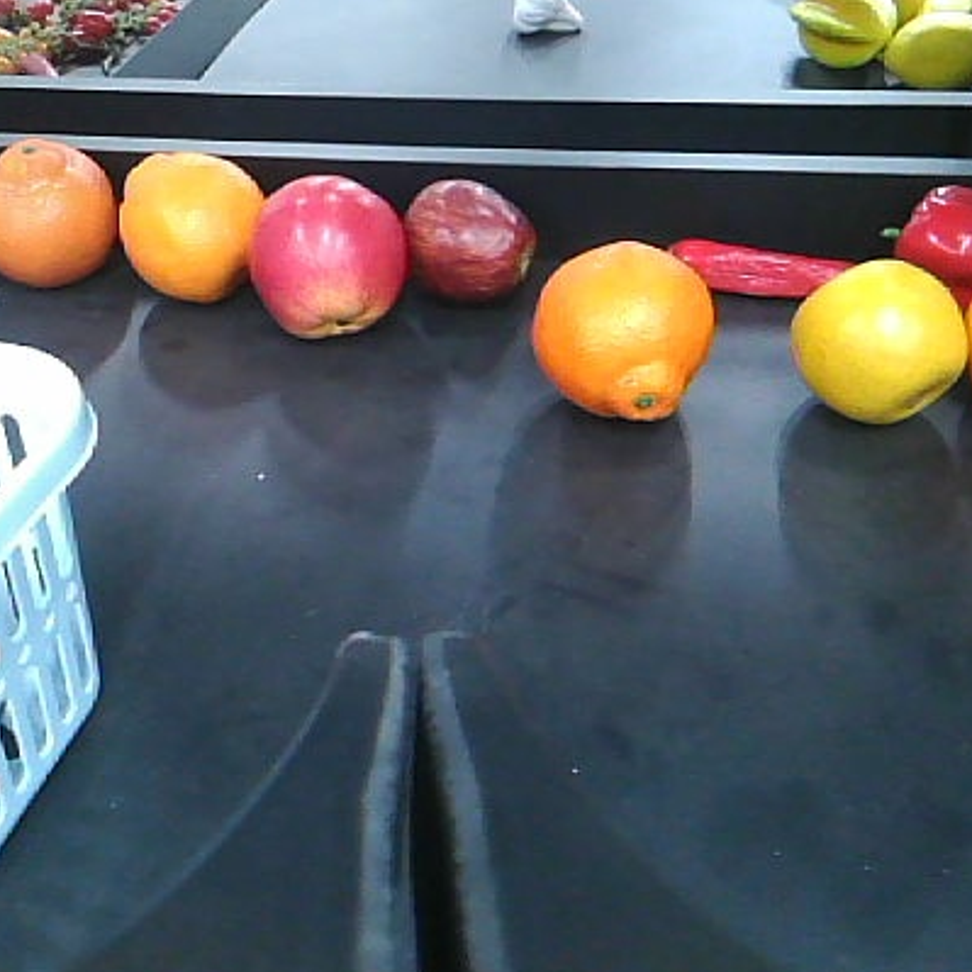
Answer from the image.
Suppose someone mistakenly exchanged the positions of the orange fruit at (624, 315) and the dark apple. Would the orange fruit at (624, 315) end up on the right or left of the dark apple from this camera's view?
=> left
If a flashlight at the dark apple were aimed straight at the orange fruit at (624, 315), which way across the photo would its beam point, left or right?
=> right
